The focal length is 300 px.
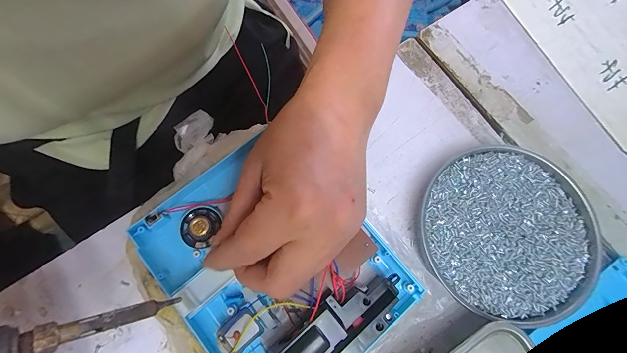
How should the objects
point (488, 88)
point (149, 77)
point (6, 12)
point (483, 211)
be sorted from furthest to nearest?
point (488, 88), point (483, 211), point (149, 77), point (6, 12)

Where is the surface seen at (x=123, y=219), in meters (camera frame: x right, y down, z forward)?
(-0.158, 0.036, 0.253)

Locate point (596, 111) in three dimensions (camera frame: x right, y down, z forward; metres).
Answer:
(0.267, -0.061, 0.286)

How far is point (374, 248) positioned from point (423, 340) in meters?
0.09

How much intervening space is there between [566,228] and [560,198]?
0.081 feet

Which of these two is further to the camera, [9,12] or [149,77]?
[149,77]

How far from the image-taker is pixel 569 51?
301 mm

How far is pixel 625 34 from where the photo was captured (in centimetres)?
31.2

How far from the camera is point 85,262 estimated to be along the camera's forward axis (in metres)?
0.24

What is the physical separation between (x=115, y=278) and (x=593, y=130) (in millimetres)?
435

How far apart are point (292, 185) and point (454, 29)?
267 millimetres

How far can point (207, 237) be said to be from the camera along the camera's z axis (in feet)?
0.70

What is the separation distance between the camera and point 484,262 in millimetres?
239

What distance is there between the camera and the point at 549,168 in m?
0.25

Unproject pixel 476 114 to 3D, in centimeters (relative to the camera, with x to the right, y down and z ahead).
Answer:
(15.5, -5.9, 28.7)

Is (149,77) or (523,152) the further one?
(523,152)

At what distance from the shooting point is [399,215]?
0.26 m

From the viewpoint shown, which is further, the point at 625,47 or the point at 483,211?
the point at 625,47

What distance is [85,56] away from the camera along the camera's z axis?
183 mm

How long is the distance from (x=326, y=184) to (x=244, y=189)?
54 mm

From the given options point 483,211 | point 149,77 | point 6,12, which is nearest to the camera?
point 6,12

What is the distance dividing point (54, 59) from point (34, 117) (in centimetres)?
4.3

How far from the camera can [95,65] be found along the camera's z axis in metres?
0.19
